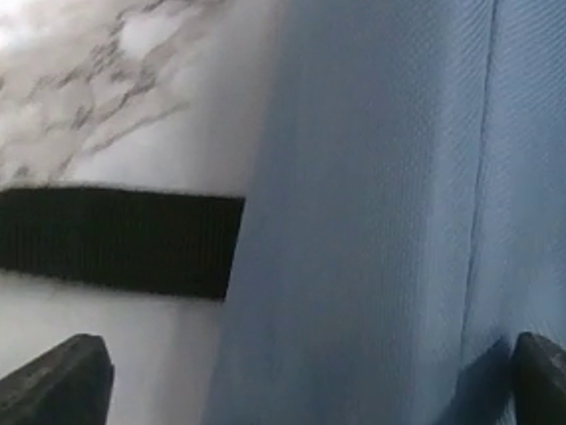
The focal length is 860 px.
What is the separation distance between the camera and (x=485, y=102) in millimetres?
143

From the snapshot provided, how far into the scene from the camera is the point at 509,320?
0.481 ft

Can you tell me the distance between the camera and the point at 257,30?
22.0cm

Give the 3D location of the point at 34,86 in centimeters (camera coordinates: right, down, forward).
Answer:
(-5.7, -2.9, 20.4)

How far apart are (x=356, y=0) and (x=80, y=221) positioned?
9.1 cm

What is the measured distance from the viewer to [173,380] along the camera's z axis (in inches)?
8.29

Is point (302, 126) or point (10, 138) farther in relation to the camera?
point (10, 138)

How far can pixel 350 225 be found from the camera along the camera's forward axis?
147 millimetres

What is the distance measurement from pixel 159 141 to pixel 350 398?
0.093m

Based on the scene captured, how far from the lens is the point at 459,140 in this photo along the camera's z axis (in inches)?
5.49

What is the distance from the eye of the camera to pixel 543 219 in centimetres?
15.1

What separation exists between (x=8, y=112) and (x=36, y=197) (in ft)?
0.067

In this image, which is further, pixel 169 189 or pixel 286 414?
pixel 169 189

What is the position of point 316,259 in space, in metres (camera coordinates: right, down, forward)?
(0.006, 0.008, 0.151)

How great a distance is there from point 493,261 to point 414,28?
0.041m

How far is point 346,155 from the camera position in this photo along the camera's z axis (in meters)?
0.149

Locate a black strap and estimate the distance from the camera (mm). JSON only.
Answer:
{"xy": [96, 237], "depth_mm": 207}

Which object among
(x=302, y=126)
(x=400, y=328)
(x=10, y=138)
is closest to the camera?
(x=400, y=328)
